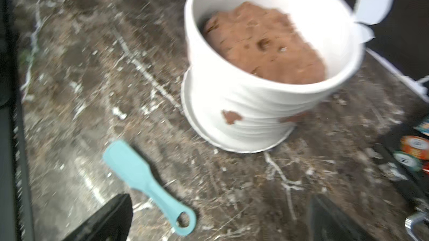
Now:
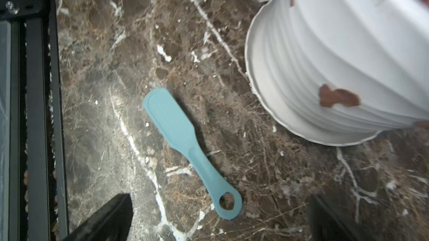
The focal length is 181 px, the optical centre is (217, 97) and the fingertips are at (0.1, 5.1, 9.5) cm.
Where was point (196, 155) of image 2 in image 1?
[153, 189]
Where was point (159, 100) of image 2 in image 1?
[116, 151]
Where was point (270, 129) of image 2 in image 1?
[212, 152]
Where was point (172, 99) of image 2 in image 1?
[128, 148]
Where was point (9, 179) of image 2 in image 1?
out of view
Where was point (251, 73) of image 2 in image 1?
[190, 112]
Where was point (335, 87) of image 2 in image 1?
[226, 110]
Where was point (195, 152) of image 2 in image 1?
[152, 186]
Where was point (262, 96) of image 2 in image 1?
[201, 127]
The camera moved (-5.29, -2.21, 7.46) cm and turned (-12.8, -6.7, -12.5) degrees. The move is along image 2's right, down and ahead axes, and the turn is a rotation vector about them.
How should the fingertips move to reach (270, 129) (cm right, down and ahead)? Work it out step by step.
Match in image 1: (212, 152)
Lens distortion: small
Corrected for the turn = (212, 152) rotated by (12.8, 6.7, 12.5) degrees = (226, 110)
Parallax in x = 226 - 270 = -44 px
Pixels from centre = 226 - 217 = 9 px
Depth = (focal length · move right - pixels from centre · move ahead) / parallax = (181 · (-5.29) - 9 · 7.46) / (-44) = (-957.49 - 67.14) / (-44) = -1024.63 / (-44) = 23.3 cm
Right of the camera ≈ 6.8 cm
Down from the camera ≈ 3.8 cm
From the fingertips = (right, down, depth) - fingertips = (6.8, 3.8, 23.3) - (0.1, 5.1, 9.5) = (6.7, -1.3, 13.8) cm
If I closed now, would that point be between the fingertips? no
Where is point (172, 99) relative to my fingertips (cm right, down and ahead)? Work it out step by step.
Match in image 1: (128, 148)
Lens distortion: small
Corrected for the turn = (128, 148) rotated by (12.8, 6.7, 12.5) degrees = (151, 89)
Parallax in x = 151 - 172 = -21 px
Pixels from centre = 151 - 217 = -66 px
Depth = (focal length · move right - pixels from centre · move ahead) / parallax = (181 · (-5.29) - (-66) · 7.46) / (-21) = (-957.49 - (-492.36)) / (-21) = -465.13 / (-21) = 22.1 cm
Right of the camera = (x - centre x) · depth / focal length = (172 - 217) · 22.1 / 181 = -5.5 cm
Down from the camera = (y - centre y) · depth / focal length = (99 - 97) · 22.1 / 181 = 0.2 cm
From the fingertips = (right, down, depth) - fingertips = (-5.5, 0.2, 22.1) - (0.1, 5.1, 9.5) = (-5.6, -4.9, 12.6) cm
If I closed now, would that point be between the fingertips? no
